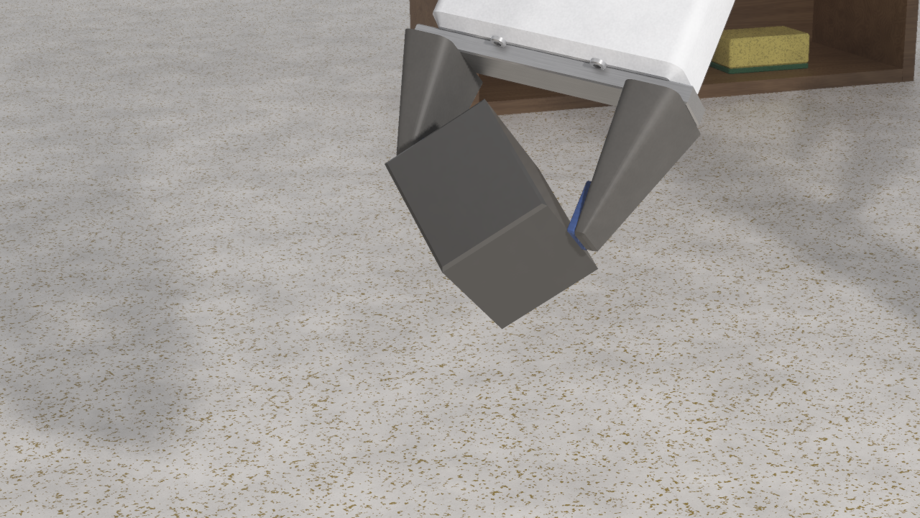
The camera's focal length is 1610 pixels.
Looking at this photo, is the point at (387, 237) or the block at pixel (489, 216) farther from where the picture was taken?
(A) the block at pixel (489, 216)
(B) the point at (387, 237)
B
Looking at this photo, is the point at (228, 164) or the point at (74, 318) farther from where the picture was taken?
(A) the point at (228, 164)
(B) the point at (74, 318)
A
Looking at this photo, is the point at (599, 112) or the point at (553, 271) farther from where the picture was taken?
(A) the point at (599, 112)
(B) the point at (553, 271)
A
